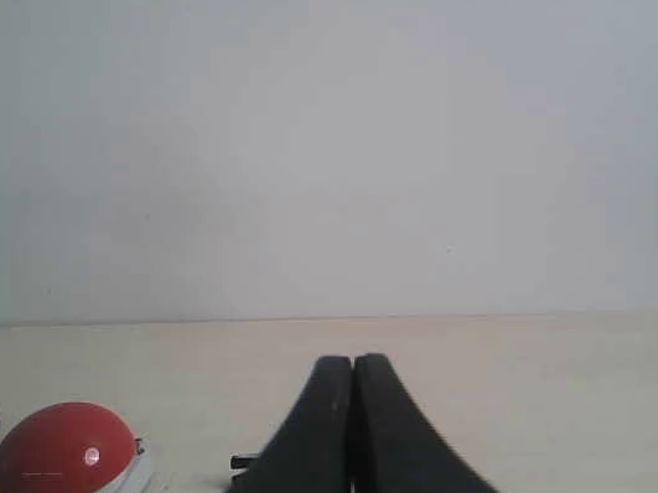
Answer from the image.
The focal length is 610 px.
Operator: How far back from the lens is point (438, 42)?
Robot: Roughly 603 mm.
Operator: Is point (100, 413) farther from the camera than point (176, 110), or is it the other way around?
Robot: It's point (176, 110).
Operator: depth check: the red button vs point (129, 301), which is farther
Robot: Point (129, 301), it's more distant.
